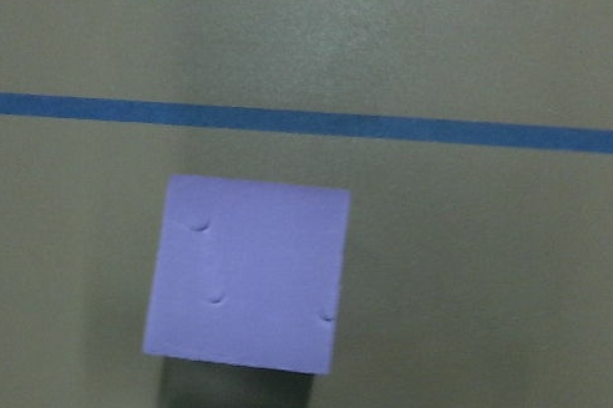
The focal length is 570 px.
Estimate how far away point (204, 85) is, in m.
0.258
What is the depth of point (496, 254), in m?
0.244
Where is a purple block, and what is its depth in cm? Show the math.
Pixel: (248, 264)
Endpoints: (236, 363), (257, 181)
Size in the image = sqrt((257 - 236)^2 + (363 - 181)^2) = 183 px
Real size: about 6.0 cm
Distance = focal length * real size / size in the image = 570 * 6.0 / 183 = 18.7 cm
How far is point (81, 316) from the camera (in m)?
0.252
